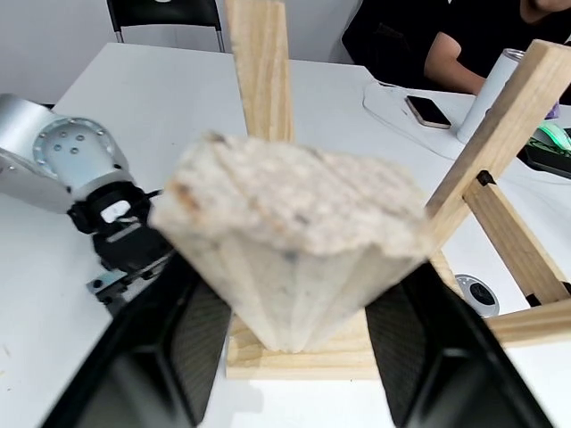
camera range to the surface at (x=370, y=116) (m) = 0.546
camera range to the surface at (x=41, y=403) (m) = 0.193
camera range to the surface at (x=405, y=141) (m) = 0.496
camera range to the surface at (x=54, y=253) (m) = 0.272
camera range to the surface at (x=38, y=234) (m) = 0.284
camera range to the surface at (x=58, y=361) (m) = 0.212
